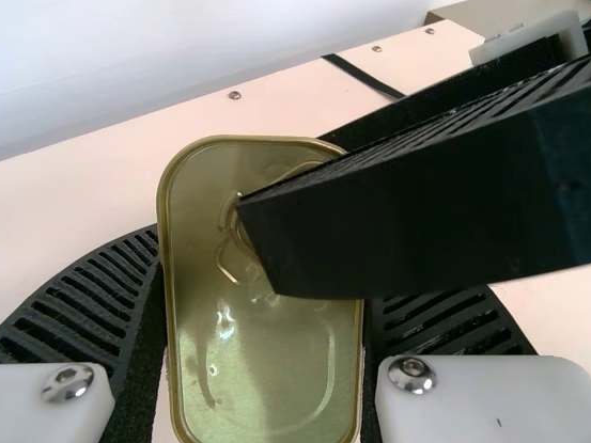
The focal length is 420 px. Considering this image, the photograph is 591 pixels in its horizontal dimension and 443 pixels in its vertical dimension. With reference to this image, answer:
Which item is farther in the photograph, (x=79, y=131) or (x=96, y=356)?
(x=79, y=131)

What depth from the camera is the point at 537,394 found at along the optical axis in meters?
0.06

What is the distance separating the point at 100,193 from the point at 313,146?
304 mm

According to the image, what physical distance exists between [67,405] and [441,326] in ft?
0.22

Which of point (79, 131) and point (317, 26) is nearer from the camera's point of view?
point (79, 131)

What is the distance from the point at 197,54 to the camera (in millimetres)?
481

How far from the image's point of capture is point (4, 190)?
0.34 metres

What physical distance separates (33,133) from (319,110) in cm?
29.6

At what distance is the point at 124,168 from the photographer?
0.38 metres

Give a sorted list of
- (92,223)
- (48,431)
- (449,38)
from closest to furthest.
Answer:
(48,431) → (92,223) → (449,38)

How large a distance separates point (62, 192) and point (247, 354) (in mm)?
307

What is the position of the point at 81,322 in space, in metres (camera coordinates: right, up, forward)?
(-0.045, -0.021, 0.087)

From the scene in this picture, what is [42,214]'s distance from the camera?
0.33 m

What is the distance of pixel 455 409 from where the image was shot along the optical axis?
62 mm

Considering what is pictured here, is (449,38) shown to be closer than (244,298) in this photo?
No

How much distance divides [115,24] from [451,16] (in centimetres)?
57.3

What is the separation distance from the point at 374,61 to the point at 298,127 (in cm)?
19.3

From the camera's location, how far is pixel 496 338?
82 mm

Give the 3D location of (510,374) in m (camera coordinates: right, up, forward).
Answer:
(0.035, -0.025, 0.067)

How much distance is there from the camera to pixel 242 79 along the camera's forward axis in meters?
0.54

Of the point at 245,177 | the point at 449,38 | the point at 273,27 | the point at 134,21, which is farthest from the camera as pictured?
the point at 449,38

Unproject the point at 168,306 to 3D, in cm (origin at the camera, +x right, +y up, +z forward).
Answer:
(-3.3, -2.2, 11.0)

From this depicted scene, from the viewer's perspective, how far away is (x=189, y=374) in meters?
0.11
